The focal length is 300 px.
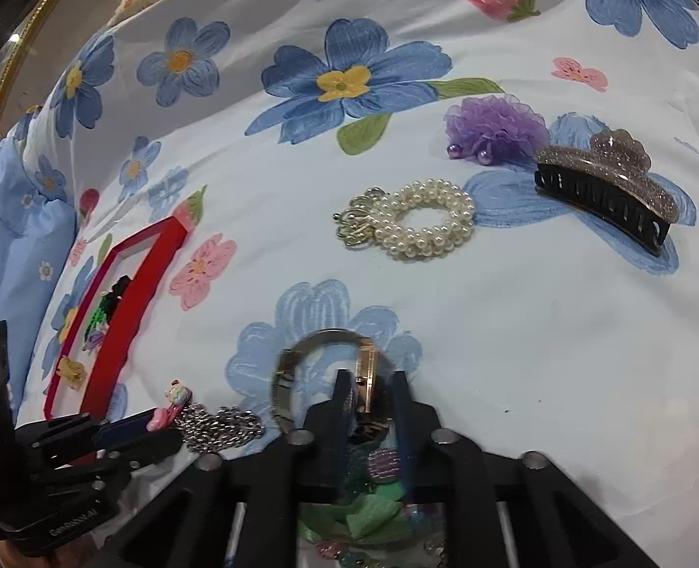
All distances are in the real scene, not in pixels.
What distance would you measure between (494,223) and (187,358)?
216 mm

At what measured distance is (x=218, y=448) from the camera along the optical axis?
0.138 meters

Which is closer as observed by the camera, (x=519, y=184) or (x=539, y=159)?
(x=539, y=159)

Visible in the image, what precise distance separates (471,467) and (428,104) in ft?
1.017

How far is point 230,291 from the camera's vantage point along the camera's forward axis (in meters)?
0.209

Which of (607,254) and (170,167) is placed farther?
(170,167)

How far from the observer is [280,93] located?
0.384 metres

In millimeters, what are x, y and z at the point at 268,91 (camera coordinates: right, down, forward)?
(-130, -301, 392)

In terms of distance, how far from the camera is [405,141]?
0.235 m

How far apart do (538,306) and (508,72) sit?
318mm

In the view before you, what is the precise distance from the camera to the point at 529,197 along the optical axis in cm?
15.4

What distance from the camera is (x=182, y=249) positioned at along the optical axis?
0.294m

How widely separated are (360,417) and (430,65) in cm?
40.3

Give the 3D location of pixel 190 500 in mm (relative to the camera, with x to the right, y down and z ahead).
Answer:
(-38, 50, 50)

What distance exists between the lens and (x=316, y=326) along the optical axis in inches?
6.28

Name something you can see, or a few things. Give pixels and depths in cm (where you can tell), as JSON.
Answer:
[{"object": "wristwatch", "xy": [366, 382], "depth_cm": 11.5}, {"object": "pearl bracelet", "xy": [421, 220]}, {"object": "purple mesh scrunchie", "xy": [497, 126]}]

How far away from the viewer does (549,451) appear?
81 mm

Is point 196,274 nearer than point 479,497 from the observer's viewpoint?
No
